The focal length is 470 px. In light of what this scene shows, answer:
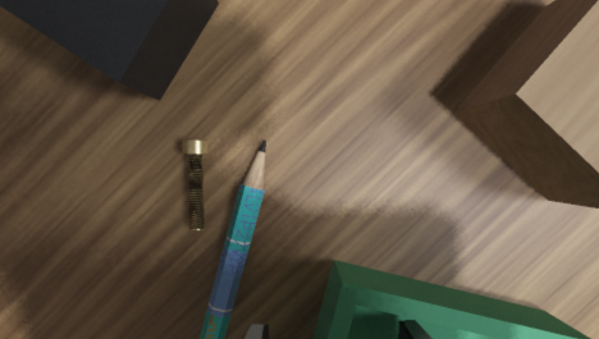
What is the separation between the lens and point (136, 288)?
15.0cm

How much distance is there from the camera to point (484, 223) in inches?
5.93

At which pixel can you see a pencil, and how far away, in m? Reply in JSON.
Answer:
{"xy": [227, 278], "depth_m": 0.143}

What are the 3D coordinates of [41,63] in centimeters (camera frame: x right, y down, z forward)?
(-7.7, -3.1, 14.9)

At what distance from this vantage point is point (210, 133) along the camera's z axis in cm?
14.9

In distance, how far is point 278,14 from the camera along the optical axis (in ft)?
0.489

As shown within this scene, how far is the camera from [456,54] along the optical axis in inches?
5.89

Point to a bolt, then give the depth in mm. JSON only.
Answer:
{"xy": [196, 181], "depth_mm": 144}

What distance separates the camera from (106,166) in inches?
5.87

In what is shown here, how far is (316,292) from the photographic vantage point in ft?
0.494

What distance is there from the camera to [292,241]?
150 millimetres

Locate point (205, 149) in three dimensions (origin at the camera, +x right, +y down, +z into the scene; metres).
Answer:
(-0.028, -0.006, 0.143)
